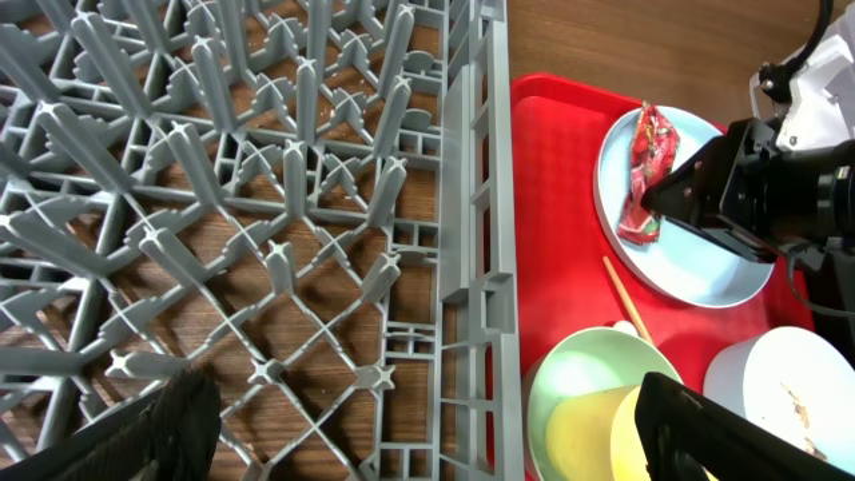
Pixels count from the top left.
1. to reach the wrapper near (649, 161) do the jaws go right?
Yep.
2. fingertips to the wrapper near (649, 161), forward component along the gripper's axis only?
28.0 cm.
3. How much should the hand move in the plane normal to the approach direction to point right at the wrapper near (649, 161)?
Right 18.4 cm and down 2.5 cm.
